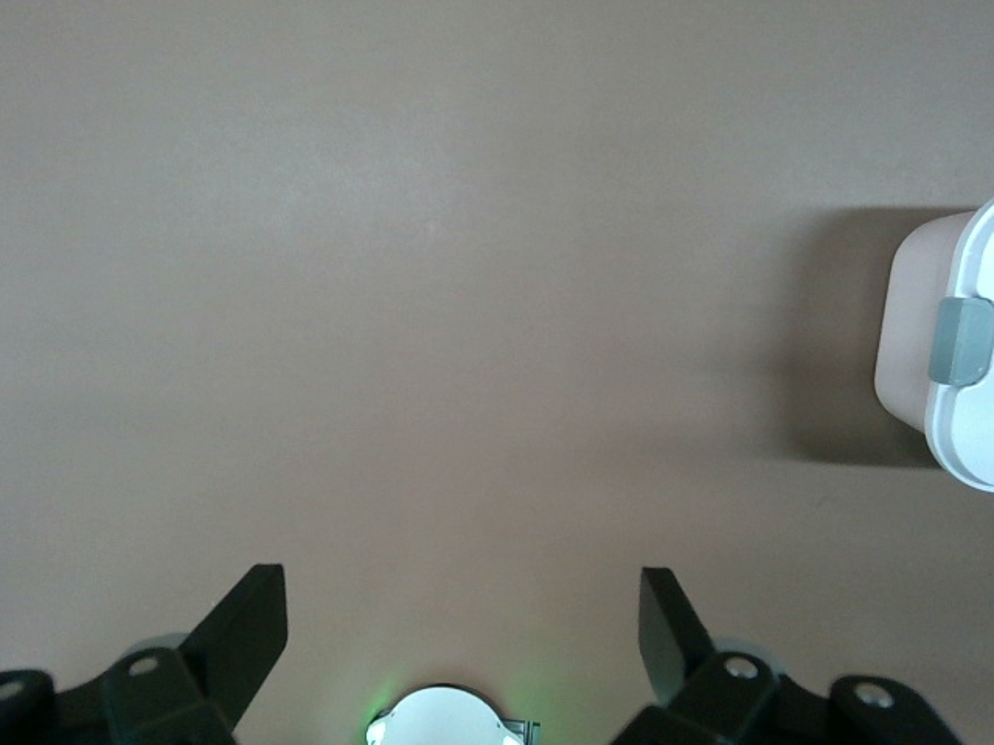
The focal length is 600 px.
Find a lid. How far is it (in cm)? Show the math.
Pixel: (960, 391)
Opposite edges: (959, 236), (959, 478)
Apparent size = 478 - 236 = 242 px
Physical size ≈ 18.5 cm
Distance from the camera = focal length · physical size / apparent size = 600 · 18.5 / 242 = 45.9 cm
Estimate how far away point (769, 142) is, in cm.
54.0
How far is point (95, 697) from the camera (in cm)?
10.3
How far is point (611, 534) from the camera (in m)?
0.628
